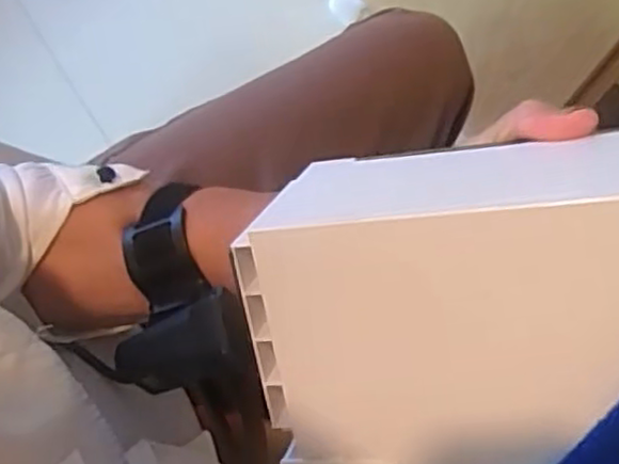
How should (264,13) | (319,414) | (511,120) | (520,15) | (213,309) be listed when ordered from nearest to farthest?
(319,414) → (511,120) → (213,309) → (520,15) → (264,13)

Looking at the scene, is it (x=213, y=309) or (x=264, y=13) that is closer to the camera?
(x=213, y=309)

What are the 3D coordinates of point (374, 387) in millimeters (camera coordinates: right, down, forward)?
(23, 55, 255)

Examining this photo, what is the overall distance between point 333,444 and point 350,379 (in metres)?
0.03

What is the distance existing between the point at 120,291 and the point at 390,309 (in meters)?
0.19

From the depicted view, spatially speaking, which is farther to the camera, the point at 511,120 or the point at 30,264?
the point at 30,264

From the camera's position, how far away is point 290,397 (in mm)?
264

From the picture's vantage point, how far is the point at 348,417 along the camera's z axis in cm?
26.1

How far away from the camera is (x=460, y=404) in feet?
0.81

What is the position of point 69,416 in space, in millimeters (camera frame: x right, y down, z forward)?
(-91, 70, 276)

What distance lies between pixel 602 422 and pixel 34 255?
0.28m

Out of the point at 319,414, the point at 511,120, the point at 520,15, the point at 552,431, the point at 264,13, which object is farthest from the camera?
the point at 264,13

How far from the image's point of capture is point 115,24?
1.18 metres

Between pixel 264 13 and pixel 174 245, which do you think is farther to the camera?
pixel 264 13

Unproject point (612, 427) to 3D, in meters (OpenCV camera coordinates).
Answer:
(0.095, 0.061, 0.229)

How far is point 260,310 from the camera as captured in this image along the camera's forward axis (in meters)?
0.26

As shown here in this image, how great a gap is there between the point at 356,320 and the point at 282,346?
1.15 inches

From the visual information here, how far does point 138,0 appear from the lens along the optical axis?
46.64 inches

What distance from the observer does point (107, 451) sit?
0.30 meters

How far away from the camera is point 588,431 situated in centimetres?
23.2

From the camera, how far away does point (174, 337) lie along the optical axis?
0.35 metres

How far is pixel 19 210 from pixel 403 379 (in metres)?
0.23

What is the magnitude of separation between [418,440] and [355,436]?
0.074ft
